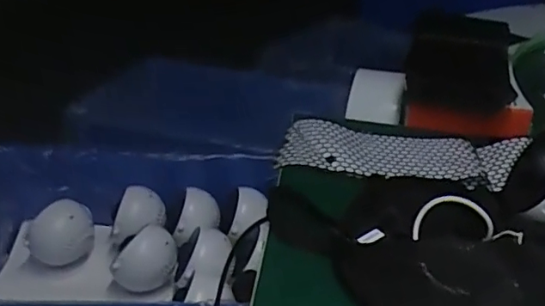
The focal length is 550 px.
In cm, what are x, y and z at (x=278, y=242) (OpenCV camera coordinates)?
(0.5, 8.4, 51.6)

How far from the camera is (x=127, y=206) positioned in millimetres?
987

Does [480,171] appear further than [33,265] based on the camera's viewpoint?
No

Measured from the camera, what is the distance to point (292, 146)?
2.262 ft

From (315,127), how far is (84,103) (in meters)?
0.634

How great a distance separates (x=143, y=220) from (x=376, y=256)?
577 mm

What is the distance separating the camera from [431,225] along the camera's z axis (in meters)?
0.449

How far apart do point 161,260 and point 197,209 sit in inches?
5.76

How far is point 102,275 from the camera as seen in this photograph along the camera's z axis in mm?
946

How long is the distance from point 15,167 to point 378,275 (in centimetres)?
76.9

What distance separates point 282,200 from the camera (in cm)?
57.8

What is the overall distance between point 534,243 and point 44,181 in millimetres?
877

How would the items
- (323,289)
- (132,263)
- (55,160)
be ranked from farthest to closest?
(55,160) > (132,263) > (323,289)

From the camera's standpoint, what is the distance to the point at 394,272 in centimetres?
44.7

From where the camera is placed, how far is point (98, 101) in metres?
1.132

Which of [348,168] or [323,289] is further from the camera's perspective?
[348,168]

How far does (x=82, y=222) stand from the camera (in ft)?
3.063

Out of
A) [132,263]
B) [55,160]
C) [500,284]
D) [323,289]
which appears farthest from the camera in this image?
[55,160]

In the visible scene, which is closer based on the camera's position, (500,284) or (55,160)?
(500,284)

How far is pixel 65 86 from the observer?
44.88 inches

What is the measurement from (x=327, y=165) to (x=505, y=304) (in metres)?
0.282

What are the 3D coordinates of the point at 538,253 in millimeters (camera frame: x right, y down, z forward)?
(214, 80, 441)

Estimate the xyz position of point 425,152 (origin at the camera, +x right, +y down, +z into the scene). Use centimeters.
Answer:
(19.4, -0.1, 69.3)
